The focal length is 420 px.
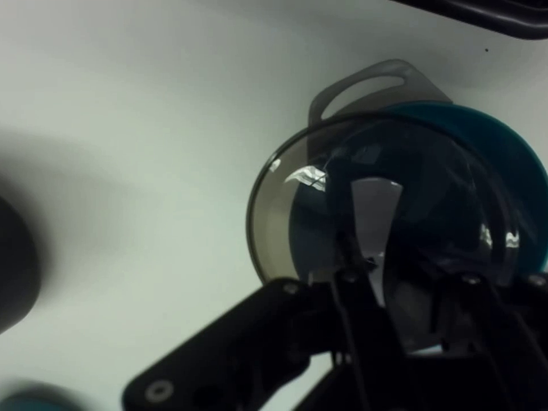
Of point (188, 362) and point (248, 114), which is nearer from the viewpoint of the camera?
point (188, 362)

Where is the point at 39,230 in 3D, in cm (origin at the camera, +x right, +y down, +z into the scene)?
(-16.4, 1.7, 30.1)

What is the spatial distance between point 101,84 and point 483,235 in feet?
0.771

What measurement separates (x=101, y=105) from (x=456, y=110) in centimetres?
21.2

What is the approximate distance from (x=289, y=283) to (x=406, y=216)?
0.069 metres

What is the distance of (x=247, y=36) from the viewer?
0.813ft

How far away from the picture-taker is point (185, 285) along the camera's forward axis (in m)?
0.297

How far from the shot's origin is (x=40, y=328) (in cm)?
32.4

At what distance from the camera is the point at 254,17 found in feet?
0.803

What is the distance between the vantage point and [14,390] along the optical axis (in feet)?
1.129

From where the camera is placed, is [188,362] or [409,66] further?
[409,66]

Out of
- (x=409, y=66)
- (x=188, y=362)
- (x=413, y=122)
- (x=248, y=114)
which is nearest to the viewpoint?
(x=188, y=362)

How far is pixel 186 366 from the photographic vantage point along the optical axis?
9.1 centimetres

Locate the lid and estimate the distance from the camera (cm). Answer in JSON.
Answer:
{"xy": [313, 220], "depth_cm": 17.5}

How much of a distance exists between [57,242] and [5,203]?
0.135 feet

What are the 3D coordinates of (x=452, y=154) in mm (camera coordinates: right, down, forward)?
(69, -20, 159)

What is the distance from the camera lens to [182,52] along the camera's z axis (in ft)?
0.839

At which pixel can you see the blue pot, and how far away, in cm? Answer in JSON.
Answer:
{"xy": [535, 170], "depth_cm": 16.6}

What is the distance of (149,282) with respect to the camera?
300 mm
